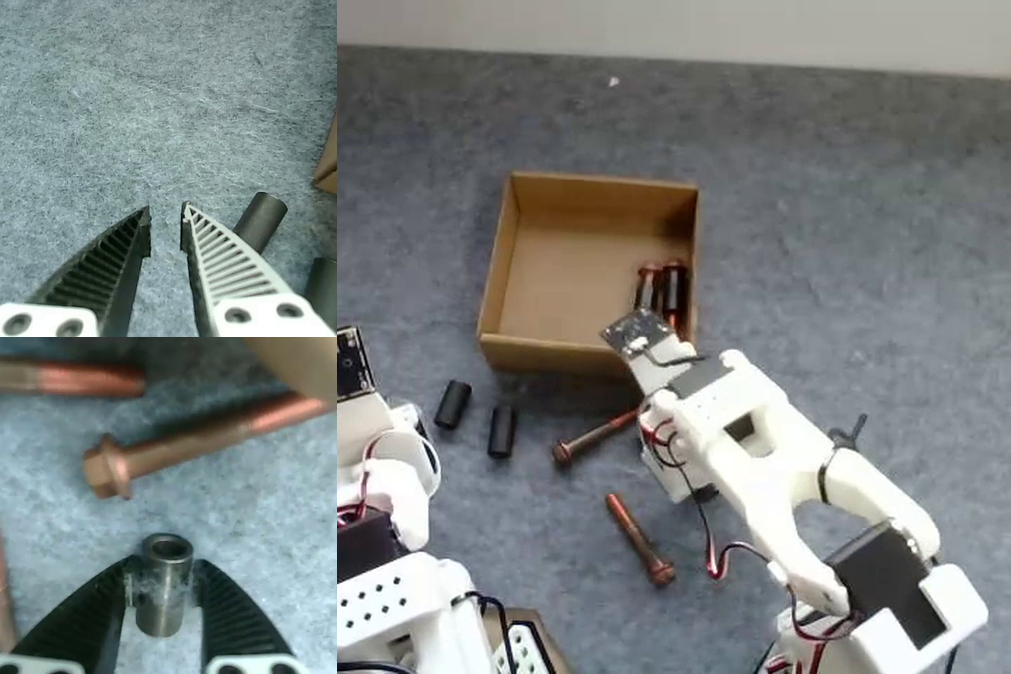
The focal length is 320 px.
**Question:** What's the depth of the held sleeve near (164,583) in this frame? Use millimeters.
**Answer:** 103 millimetres

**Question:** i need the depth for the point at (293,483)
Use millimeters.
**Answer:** 103 millimetres

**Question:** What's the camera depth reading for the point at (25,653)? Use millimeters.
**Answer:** 76 millimetres

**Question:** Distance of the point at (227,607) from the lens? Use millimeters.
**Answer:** 95 millimetres

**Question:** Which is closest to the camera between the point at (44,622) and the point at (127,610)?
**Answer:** The point at (44,622)

